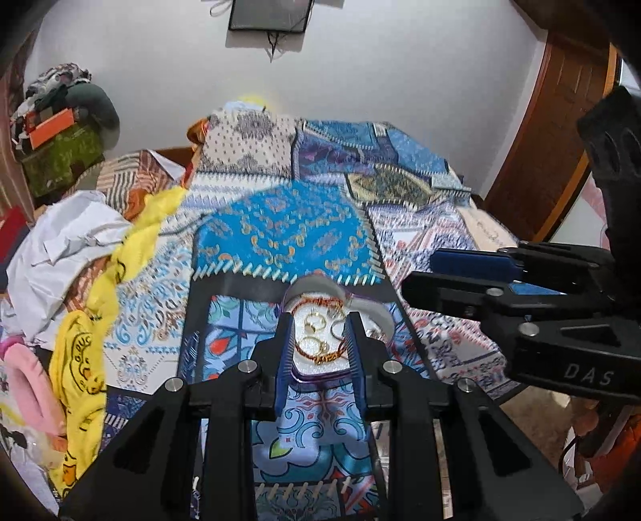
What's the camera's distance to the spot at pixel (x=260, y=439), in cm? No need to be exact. 14
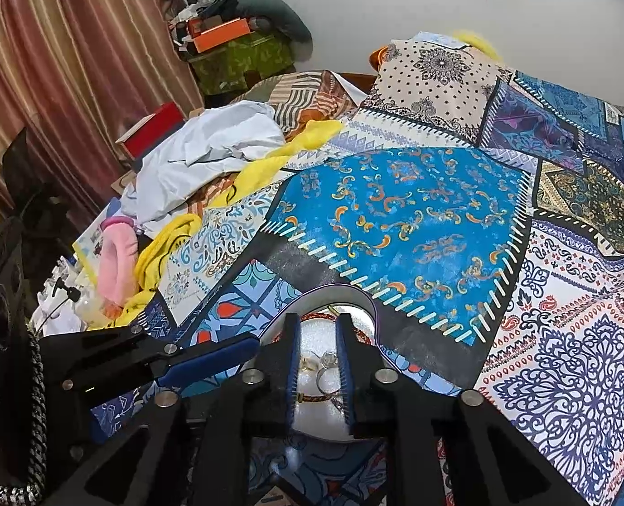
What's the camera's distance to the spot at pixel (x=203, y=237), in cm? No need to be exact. 29
